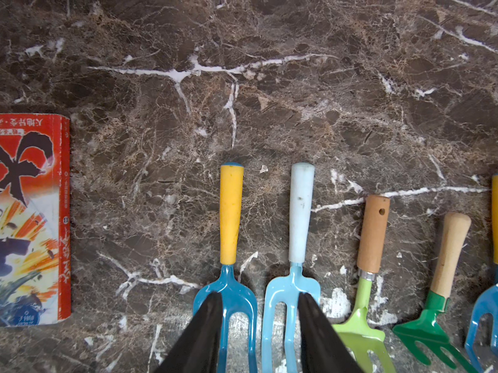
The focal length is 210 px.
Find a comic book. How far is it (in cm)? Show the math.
Position in the image: (18, 145)
Edge pixels: (19, 114), (19, 325)
Apparent size = 325 − 114 = 211 px
Actual size ≈ 20.3 cm
Depth = focal length × actual size ÷ apparent size = 210 × 20.3 ÷ 211 = 20.2 cm
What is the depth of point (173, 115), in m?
0.24
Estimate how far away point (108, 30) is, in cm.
24.2
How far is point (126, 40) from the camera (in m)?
0.24
